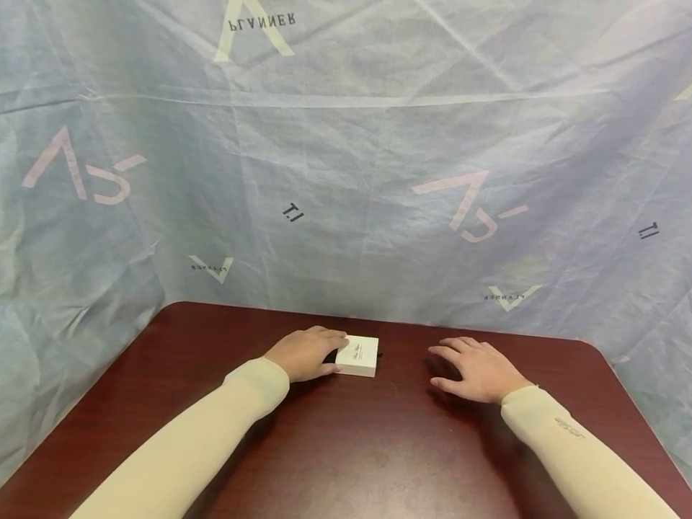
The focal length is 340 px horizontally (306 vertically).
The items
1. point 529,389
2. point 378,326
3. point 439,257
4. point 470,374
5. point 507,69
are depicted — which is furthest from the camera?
point 378,326

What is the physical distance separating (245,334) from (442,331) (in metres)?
0.445

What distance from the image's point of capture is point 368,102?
439mm

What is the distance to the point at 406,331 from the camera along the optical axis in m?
0.747

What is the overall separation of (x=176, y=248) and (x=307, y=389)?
407 mm

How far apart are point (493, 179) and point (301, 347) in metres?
0.423

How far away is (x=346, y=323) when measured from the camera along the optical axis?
78.8 centimetres

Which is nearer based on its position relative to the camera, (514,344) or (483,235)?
(483,235)

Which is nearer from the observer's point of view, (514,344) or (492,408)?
(492,408)

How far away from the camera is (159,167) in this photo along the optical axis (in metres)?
0.592

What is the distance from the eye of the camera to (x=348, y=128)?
464 mm

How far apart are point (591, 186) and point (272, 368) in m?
0.599

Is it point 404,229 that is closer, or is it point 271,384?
point 271,384

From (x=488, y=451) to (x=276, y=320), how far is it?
523 millimetres

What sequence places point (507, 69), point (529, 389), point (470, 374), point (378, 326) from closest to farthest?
point (507, 69), point (529, 389), point (470, 374), point (378, 326)

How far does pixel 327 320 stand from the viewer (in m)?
0.814

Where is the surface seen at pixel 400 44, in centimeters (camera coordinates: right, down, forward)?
(6.4, -27.6, 39.1)

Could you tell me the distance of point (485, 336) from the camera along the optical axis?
79.3 cm

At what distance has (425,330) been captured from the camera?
75.2 centimetres

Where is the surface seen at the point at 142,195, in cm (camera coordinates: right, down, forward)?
(-35.1, -12.3, 63.2)

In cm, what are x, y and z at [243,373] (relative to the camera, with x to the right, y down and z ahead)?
(-14.3, 18.0, 50.0)

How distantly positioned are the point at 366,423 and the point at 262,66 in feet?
2.002

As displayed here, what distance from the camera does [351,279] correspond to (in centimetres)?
67.6
